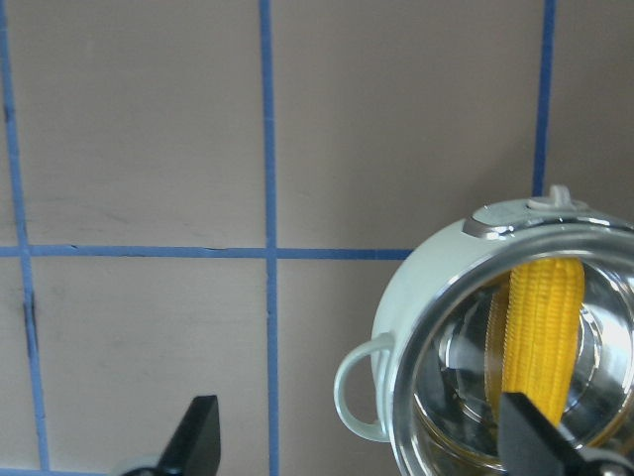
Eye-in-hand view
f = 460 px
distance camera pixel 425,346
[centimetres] 30.3 centimetres.
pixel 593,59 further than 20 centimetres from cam Yes.
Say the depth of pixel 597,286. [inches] 14.3 inches.
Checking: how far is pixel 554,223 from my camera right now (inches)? 11.8 inches.
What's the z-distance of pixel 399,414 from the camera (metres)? 0.305 metres.
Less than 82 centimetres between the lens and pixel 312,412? Yes.
